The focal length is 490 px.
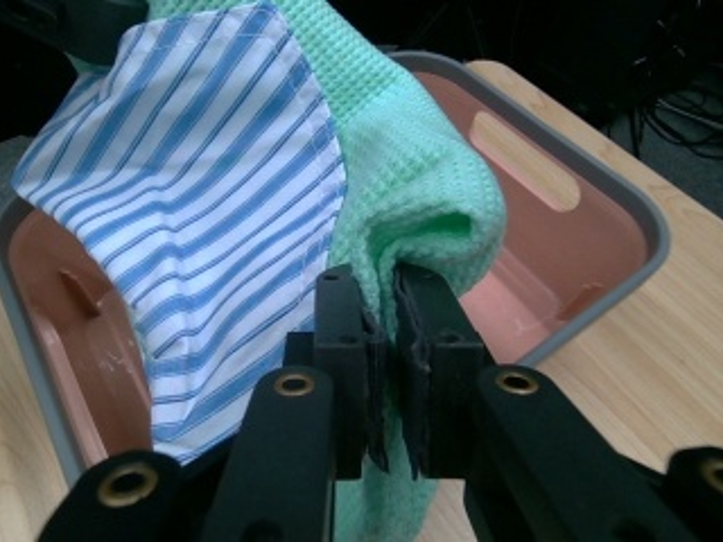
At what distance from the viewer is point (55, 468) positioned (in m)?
0.23

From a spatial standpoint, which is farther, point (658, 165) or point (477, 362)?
point (658, 165)

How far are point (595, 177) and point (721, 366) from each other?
0.469 ft

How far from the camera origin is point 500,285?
1.024 feet

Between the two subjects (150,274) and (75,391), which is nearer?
(150,274)

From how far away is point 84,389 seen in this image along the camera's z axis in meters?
0.21

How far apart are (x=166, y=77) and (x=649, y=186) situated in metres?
0.39

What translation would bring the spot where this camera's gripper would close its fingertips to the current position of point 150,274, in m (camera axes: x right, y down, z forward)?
(-0.053, -0.006, 0.001)

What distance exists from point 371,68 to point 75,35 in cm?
7.6

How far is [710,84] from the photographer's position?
167.1 centimetres

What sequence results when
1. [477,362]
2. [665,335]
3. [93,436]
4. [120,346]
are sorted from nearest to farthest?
[477,362] → [93,436] → [120,346] → [665,335]

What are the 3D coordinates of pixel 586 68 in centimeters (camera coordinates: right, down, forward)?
(61.4, -55.4, 137.0)

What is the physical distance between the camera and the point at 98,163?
12.5cm

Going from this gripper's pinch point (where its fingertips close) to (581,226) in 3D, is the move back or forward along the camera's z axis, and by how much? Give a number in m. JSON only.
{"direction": "forward", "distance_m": 0.164}

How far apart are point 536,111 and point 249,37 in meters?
0.37

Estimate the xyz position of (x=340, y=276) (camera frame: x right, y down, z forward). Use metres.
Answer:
(-0.004, 0.001, 0.095)

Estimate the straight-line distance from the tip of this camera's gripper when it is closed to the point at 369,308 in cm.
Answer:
2.0

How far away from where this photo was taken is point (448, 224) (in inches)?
3.70

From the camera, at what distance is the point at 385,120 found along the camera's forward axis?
4.23 inches

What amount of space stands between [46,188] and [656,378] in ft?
1.02

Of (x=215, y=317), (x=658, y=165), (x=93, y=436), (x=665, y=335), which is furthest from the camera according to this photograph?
(x=658, y=165)

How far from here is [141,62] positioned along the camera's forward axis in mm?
119

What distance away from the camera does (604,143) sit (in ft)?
1.37

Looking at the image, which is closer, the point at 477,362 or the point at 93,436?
the point at 477,362

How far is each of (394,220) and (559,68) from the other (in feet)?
5.05

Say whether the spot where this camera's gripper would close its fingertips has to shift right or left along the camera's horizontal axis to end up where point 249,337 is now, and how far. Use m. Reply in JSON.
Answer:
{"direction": "left", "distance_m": 0.028}

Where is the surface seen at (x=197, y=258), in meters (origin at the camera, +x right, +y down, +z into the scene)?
(-0.041, -0.003, 0.121)
